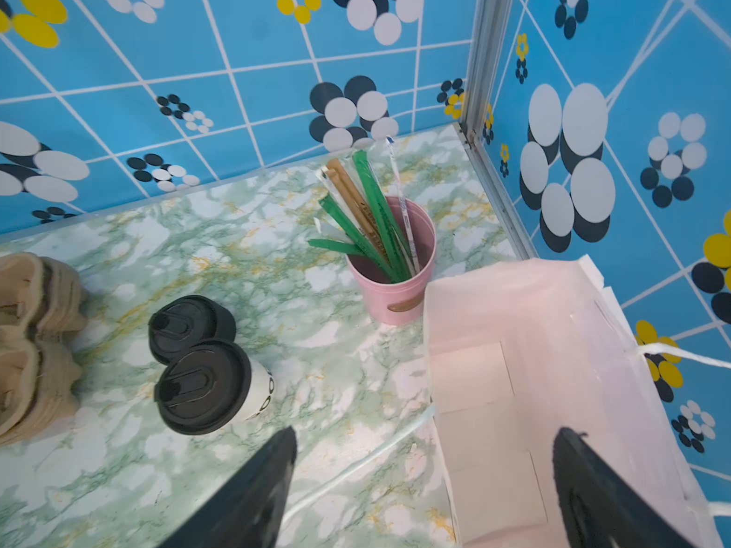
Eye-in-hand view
The distance of the surface at (498, 201) from the surface at (564, 82) is about 9.0 inches.
The estimated depth of the surface at (564, 82) from the camera is 13.9 inches.
Measured from the camera, the surface at (416, 57) is 19.6 inches away.
The camera's distance to the surface at (569, 82) comes out to 13.6 inches.
The straight-line distance between the surface at (416, 57) and the surface at (554, 78) is 8.9 inches.
Of the surface at (232, 51) and the surface at (498, 201), the more distant from the viewpoint is the surface at (498, 201).
Between the surface at (449, 35) and the surface at (554, 78), the greater distance from the camera belongs to the surface at (449, 35).
